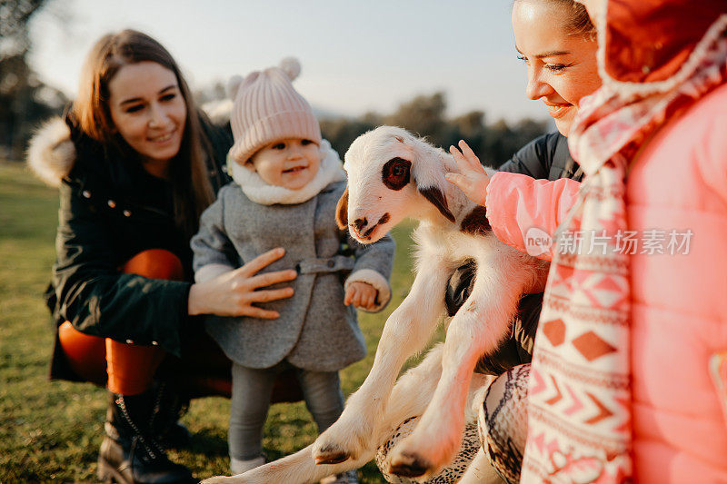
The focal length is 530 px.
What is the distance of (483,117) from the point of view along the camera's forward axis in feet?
69.3

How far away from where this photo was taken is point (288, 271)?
8.04 ft

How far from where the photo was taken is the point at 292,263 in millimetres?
2539

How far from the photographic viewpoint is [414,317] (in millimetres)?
1683

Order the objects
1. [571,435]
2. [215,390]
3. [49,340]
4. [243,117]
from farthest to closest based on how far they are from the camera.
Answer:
[49,340]
[215,390]
[243,117]
[571,435]

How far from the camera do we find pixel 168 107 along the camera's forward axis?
9.39 ft

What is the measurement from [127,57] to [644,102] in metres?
2.52

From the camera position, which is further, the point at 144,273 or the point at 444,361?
the point at 144,273

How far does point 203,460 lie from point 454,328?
6.91 ft

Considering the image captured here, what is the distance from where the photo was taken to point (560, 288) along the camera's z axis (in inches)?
46.1

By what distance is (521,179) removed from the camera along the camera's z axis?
1.43 m

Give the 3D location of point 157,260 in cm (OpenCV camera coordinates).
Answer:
(-106, 9, 275)

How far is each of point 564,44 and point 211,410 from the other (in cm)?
313

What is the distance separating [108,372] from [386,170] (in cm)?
200

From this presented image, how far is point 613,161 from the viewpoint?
1.12m

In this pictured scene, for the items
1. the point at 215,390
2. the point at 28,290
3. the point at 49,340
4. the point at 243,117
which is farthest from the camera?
the point at 28,290

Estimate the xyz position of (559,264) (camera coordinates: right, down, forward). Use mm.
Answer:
(436, 51, 1186)

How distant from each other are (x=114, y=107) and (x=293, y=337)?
154 cm

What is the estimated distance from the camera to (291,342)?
8.06ft

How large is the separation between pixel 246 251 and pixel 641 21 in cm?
194

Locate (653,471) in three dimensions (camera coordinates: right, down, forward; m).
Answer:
(0.58, 0.46, 1.06)

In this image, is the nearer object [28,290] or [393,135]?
[393,135]

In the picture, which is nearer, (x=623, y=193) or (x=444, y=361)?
(x=623, y=193)
